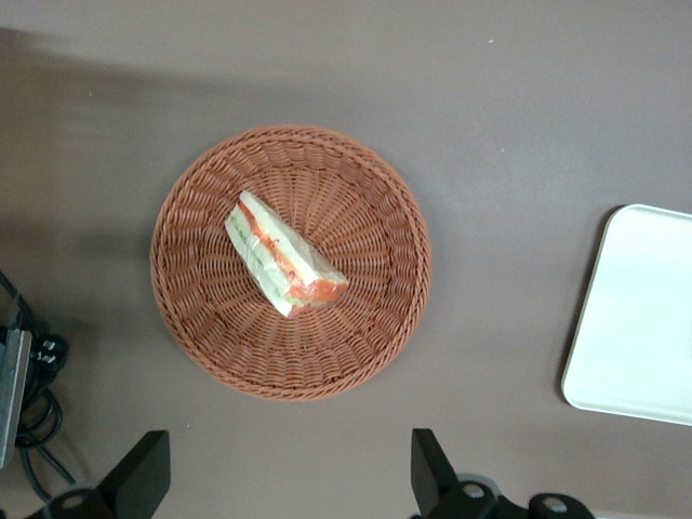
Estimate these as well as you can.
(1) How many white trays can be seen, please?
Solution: There is one white tray.
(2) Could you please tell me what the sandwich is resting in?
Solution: The sandwich is resting in a round wicker basket.
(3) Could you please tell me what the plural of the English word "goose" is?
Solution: It is "geese".
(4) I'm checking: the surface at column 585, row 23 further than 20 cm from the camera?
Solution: yes
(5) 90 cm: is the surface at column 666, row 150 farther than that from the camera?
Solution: no
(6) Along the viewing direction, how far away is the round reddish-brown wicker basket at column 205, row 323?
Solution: 47.4 cm
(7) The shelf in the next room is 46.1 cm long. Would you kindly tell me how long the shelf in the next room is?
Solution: The shelf in the next room is 46.1 cm long.
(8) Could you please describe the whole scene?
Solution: A round reddish-brown wicker basket holding a wedge-shaped sandwich sits on a plain grey surface. A white tray with rounded corners is partly visible on the right, and some black cables lie beside a metal object on the left. Black gripper parts show along the bottom edge.
